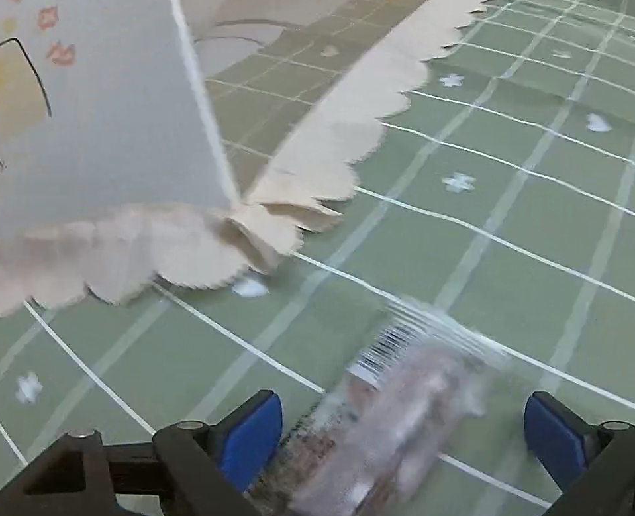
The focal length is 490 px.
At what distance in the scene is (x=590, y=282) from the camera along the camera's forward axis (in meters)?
0.181

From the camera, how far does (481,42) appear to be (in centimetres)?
34.2

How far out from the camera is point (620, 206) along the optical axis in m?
0.207

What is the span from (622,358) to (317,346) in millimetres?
116

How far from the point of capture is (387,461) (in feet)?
0.397

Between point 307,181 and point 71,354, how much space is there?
13.7 cm

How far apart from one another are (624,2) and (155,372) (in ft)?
1.748

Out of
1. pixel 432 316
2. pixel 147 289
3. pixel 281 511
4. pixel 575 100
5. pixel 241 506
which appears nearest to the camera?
pixel 241 506

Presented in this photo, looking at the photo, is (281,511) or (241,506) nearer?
(241,506)

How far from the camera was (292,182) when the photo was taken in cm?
23.9

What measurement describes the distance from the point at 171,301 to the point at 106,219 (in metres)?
0.058

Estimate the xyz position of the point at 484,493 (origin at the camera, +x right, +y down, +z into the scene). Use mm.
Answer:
(50, 73, 134)

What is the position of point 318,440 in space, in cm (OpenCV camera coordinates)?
(-0.1, 4.9, 12.8)

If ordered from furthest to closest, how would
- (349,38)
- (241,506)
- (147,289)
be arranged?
(349,38)
(147,289)
(241,506)

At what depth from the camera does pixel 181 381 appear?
0.585 ft

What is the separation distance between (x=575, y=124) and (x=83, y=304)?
0.284 m

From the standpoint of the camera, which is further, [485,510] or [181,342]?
[181,342]

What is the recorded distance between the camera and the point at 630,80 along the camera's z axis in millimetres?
292

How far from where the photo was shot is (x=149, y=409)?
172 millimetres

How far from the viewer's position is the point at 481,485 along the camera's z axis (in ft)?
0.445

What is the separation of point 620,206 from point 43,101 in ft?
0.950

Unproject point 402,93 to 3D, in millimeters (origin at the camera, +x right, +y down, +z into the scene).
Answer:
(51, -104, 295)

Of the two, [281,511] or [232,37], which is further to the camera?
[232,37]
